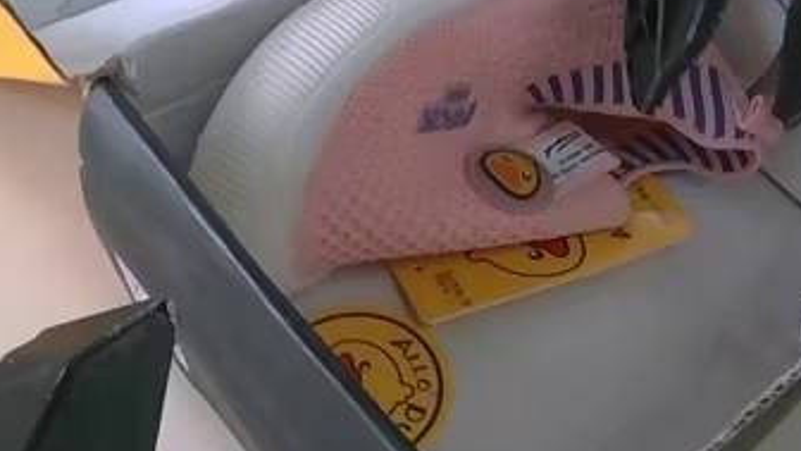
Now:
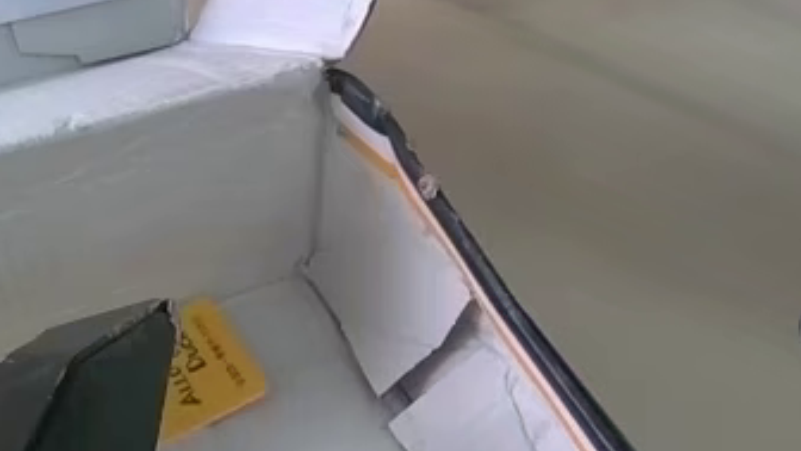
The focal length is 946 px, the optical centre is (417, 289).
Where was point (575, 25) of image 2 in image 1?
out of view
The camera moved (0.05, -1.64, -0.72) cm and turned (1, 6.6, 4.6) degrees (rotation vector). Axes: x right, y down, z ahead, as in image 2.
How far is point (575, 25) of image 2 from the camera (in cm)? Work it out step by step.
Same point in image 1: out of view, so can't triangulate
Depth by eye: about 33.3 cm
